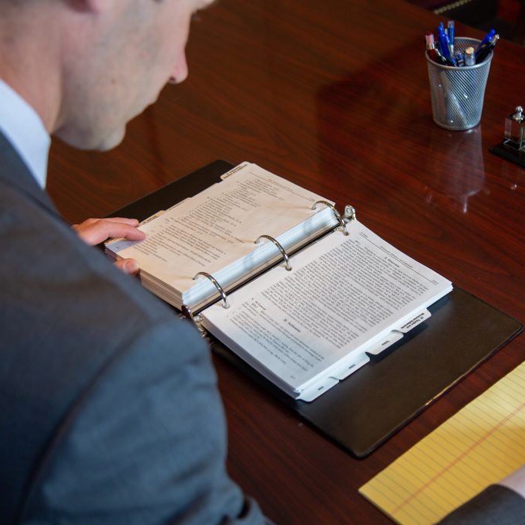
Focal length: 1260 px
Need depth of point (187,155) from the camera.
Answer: Roughly 146.9 cm.
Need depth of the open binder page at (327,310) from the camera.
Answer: Roughly 118.7 cm.
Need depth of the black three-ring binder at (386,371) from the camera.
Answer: Roughly 114.8 cm.
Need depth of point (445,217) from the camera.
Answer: Roughly 132.2 cm.
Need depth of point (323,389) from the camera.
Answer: Roughly 113.5 cm.
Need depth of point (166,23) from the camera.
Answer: Roughly 102.1 cm.
